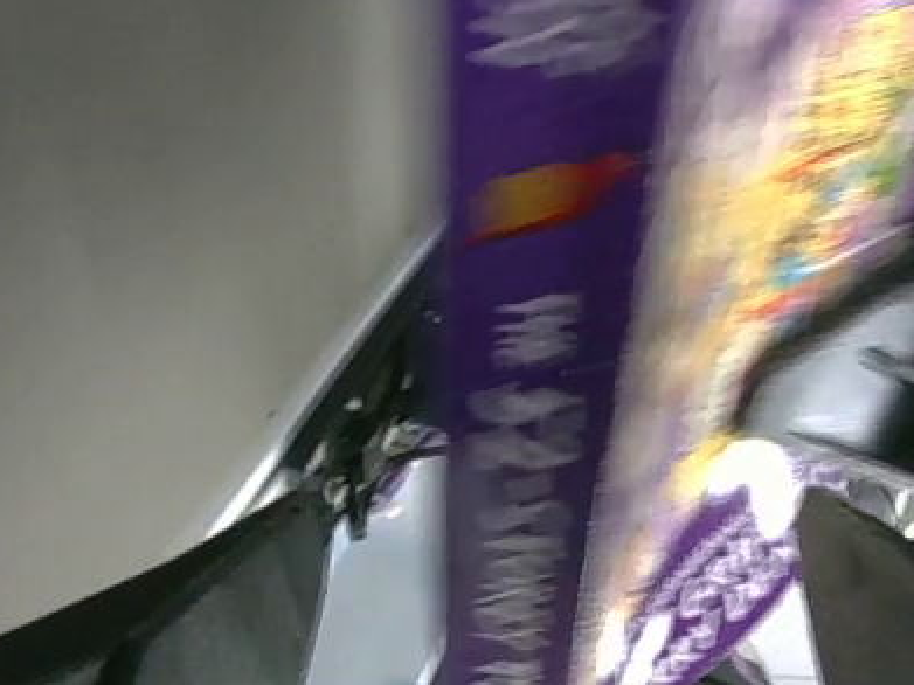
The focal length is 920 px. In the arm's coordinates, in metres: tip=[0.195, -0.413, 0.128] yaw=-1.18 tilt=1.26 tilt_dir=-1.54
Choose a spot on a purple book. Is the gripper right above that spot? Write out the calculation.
Purple book: pixel (704, 24)
Spot straight below the gripper: (558, 506)
Offset right in the image: about 0.035 m
Offset up in the image: about 0.073 m
Image right, in the arm's axes = (cos(yaw), sin(yaw)) = (cos(-1.18), sin(-1.18)) = (0.381, -0.925)
Image up, in the arm's axes = (-sin(yaw), cos(yaw)) = (0.925, 0.381)
Move = offset right * image right + offset up * image up = 0.035 * (0.381, -0.925) + 0.073 * (0.925, 0.381) = (0.081, -0.005) m
Target = tip + move = (0.195, -0.413) + (0.081, -0.005) = (0.276, -0.418) m
Length of the move = sqrt(0.081^2 + (-0.005)^2) = 0.081 m
Lined up (within 0.02 m)? 0.081 >= 0.02, so no
